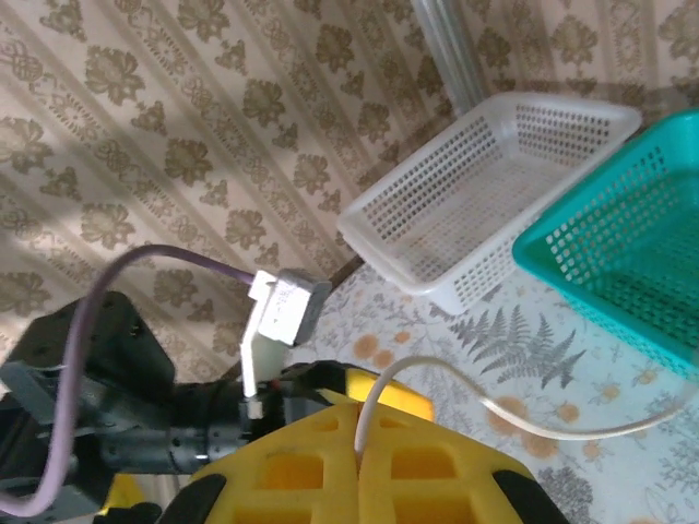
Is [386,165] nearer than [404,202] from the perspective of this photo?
No

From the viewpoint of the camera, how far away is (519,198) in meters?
0.64

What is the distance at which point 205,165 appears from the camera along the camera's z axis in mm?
620

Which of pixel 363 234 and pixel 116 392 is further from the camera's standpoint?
pixel 363 234

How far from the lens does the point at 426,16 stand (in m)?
0.69

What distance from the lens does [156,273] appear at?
2.088 feet

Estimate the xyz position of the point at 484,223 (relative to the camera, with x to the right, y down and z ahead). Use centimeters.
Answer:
(19.7, -5.8, 63.8)

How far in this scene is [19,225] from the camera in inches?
21.04

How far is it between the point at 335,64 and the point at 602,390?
0.57 metres

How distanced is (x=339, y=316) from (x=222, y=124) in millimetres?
331

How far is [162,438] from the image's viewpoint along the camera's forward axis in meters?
0.24

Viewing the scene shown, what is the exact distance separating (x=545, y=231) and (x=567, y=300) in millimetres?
106

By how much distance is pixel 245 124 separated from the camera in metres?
0.63

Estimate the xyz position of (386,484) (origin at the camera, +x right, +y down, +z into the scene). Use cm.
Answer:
(0.5, 3.2, 6.0)

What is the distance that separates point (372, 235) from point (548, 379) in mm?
336

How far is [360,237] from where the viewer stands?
599 millimetres

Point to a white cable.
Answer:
[431,361]

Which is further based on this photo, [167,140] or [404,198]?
[404,198]
